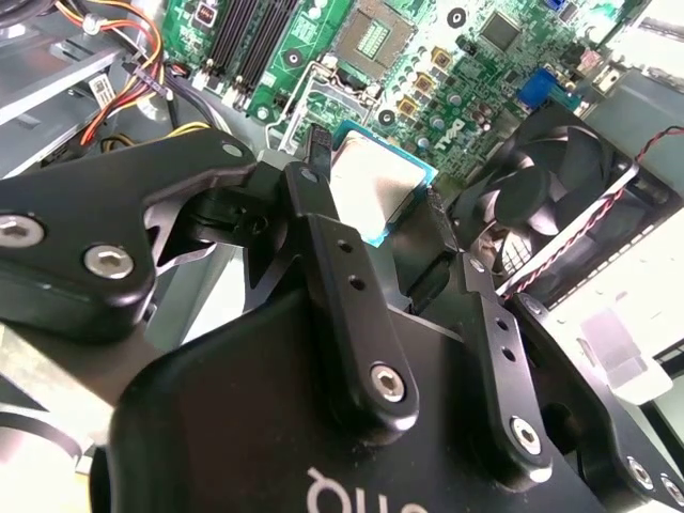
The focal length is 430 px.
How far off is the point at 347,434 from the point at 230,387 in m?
0.02

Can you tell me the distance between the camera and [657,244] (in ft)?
0.57

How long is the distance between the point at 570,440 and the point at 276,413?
79mm

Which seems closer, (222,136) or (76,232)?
(76,232)

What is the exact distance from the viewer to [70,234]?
0.215ft

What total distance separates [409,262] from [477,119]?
0.648 ft

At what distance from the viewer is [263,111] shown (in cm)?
29.6

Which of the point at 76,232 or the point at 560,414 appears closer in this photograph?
the point at 76,232

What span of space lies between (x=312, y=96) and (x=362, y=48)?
0.05 meters

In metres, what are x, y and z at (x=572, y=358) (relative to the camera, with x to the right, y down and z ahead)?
(0.062, 0.027, 0.111)

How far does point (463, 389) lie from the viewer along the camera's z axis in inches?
3.36

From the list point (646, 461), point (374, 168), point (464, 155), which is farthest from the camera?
point (464, 155)

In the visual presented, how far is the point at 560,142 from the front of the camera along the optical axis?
0.23m

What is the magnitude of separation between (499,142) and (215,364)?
298mm

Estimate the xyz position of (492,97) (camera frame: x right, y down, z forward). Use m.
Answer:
(0.106, -0.109, 0.293)

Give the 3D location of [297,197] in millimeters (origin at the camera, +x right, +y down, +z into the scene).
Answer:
(-10, -14, 103)

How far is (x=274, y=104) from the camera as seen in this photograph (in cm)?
29.4

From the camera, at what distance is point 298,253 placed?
0.09 metres

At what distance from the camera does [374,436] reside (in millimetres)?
63

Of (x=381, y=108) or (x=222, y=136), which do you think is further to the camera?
(x=381, y=108)

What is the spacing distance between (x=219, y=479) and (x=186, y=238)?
0.07 metres

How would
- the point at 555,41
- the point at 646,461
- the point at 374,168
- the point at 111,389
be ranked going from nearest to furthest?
the point at 111,389, the point at 646,461, the point at 374,168, the point at 555,41

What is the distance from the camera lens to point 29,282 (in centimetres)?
5.7
